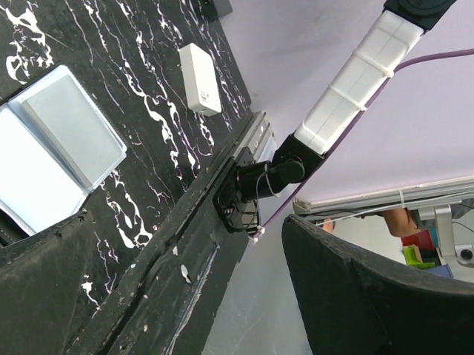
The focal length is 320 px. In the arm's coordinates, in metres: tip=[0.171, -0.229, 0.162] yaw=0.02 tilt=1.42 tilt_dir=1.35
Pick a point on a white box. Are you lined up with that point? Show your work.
White box: at (200, 83)
Going straight down, the gripper lands at: (10, 252)
Gap right in the image ≈ 0.214 m
Gap up in the image ≈ 0.291 m
Image right, in the arm's axes = (cos(yaw), sin(yaw)) = (cos(0.02), sin(0.02)) = (1.000, 0.020)
Image up, in the arm's axes = (-sin(yaw), cos(yaw)) = (-0.020, 1.000)
Move = gap right · image right + gap up · image up = 0.214 · (1.000, 0.020) + 0.291 · (-0.020, 1.000) = (0.208, 0.295) m
Goal = tip + move = (0.171, -0.229) + (0.208, 0.295) = (0.379, 0.066) m
Distance to move = √(0.208² + 0.295²) = 0.361 m
Lined up (within 0.02 m)? 0.361 ≥ 0.02, so no
